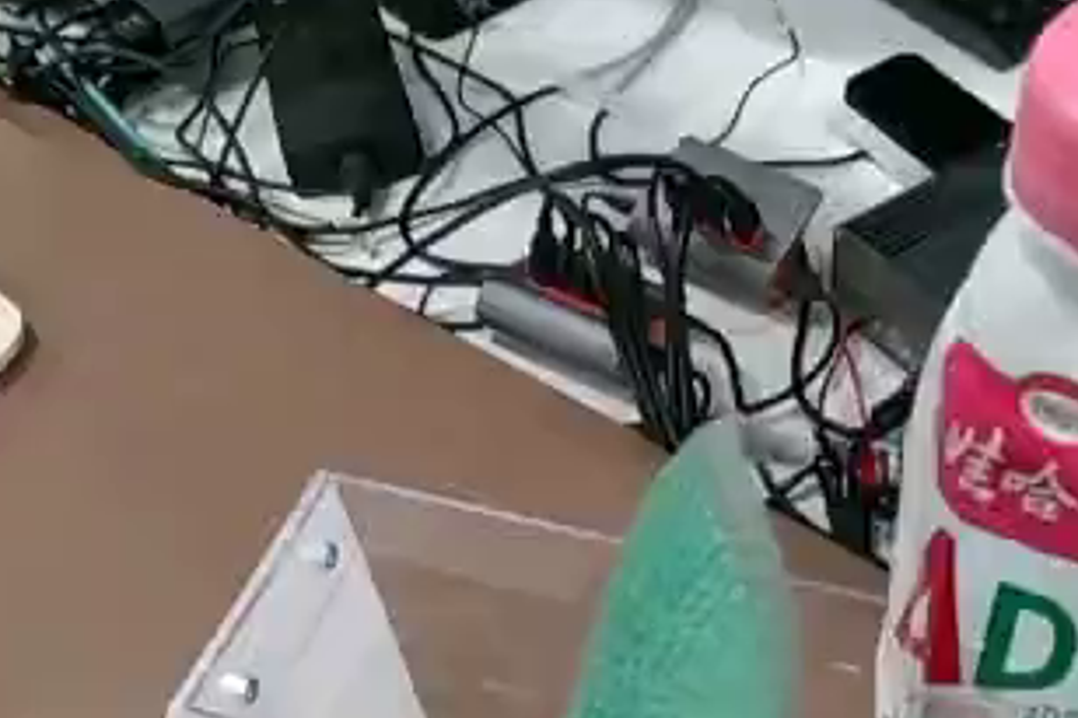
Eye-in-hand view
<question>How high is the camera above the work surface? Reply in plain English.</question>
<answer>The camera is at 47.9cm.</answer>
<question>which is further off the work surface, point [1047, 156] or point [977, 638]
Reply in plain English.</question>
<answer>Point [1047, 156] is higher.</answer>
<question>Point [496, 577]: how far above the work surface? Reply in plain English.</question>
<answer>It's 18.9cm up.</answer>
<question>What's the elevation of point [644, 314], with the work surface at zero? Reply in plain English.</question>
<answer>It's 3.5cm up.</answer>
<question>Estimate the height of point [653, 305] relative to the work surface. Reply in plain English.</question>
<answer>It's 3.1cm up.</answer>
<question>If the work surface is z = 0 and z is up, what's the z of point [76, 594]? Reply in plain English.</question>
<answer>Its height is 0.0cm.</answer>
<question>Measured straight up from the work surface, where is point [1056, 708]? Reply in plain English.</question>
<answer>Its height is 28.5cm.</answer>
